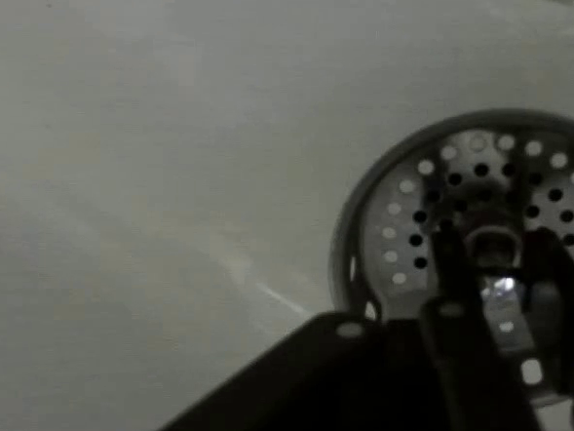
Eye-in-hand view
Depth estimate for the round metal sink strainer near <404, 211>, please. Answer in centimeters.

That's 18 centimeters.

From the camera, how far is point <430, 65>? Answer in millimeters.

It's about 221 millimeters away.

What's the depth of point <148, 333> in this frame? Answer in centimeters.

I'd estimate 28 centimeters.

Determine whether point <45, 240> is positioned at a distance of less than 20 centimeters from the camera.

No.

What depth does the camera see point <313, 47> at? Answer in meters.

It's roughly 0.22 meters from the lens.

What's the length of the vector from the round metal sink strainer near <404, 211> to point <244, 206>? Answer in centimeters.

It comes to 8 centimeters.

